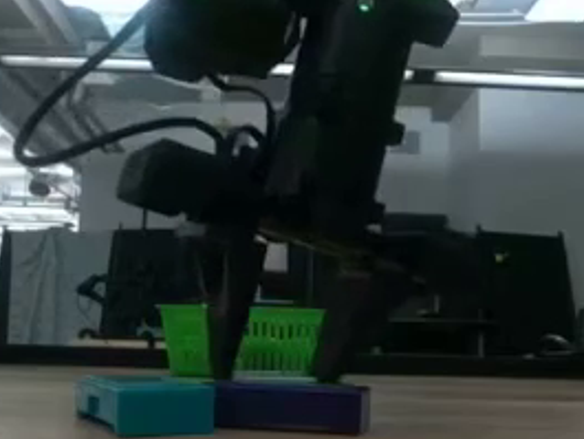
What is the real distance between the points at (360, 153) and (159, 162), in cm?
9.9
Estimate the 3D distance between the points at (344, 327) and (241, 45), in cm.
15.0
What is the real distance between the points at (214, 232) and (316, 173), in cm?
6.0
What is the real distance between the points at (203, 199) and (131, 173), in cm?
4.3
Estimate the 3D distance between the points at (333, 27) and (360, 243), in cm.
10.7
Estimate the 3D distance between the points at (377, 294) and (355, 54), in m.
0.12
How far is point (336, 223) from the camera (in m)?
0.38
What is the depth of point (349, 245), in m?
0.37
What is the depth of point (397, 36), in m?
0.35
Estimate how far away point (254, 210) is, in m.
0.33
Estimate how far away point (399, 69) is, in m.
0.36
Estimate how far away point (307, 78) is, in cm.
35.3
